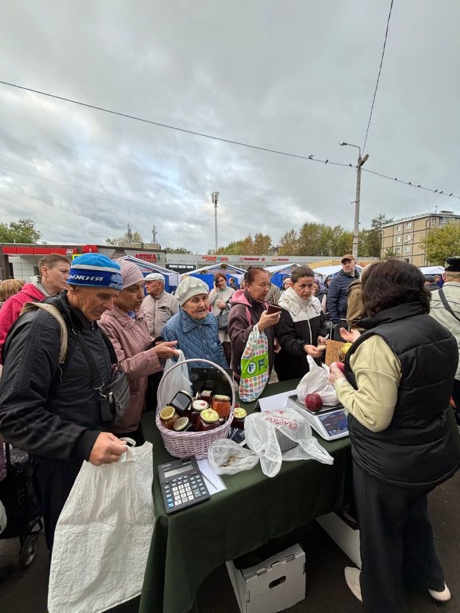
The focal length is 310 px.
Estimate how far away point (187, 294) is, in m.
1.80
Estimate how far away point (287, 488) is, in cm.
116.9
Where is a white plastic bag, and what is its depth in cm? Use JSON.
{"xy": [271, 444], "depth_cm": 119.4}
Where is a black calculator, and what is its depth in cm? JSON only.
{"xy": [181, 484], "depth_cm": 105.2}
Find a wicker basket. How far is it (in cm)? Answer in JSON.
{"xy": [193, 438], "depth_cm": 112.7}
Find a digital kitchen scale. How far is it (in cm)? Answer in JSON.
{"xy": [323, 419], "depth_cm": 137.5}
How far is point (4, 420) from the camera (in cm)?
93.6
